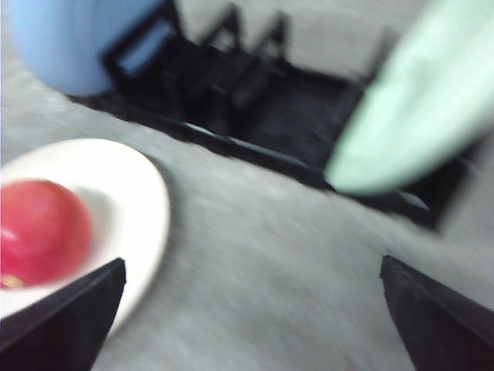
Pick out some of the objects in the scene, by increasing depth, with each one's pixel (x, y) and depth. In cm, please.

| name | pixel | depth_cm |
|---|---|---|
| light green plate | [431, 98] | 13.2 |
| red apple | [45, 230] | 23.7 |
| white plate | [125, 195] | 31.1 |
| black dish rack | [255, 106] | 33.9 |

